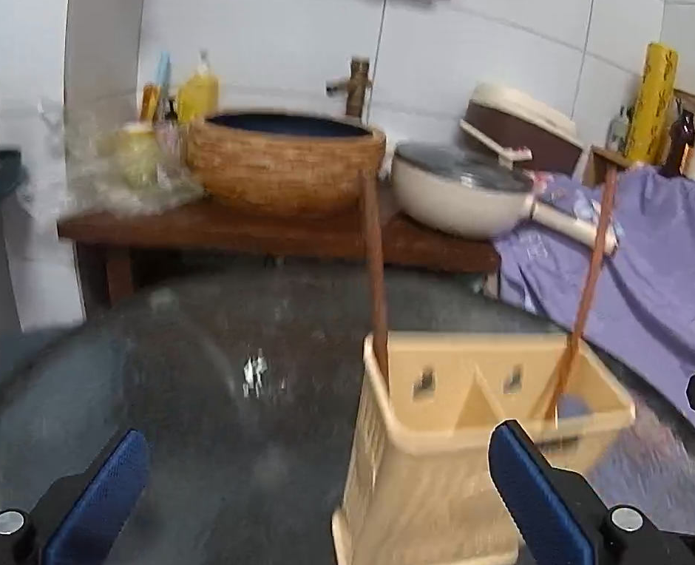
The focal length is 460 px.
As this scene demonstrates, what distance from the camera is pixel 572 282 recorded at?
2.549 feet

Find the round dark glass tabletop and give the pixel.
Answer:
[188,395]

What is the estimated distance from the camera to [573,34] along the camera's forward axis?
1031 mm

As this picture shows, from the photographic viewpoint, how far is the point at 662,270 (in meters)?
0.762

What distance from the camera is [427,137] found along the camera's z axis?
45.15 inches

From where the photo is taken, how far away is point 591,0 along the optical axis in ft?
3.219

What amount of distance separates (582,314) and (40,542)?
0.276 metres

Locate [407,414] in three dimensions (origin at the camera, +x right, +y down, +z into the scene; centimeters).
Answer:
(3.5, 7.5, 25.1)

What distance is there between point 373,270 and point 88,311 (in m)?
0.825

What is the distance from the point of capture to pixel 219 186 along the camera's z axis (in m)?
0.762

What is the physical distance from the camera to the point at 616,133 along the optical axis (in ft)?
3.722

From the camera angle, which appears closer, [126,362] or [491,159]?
[126,362]

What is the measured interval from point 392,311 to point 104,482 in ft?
1.658

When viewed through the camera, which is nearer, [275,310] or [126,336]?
[126,336]

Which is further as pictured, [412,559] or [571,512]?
[412,559]

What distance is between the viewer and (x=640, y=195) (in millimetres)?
956

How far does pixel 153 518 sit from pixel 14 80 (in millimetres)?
762

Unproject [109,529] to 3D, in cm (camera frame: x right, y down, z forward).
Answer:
(-5.1, 5.3, 7.7)
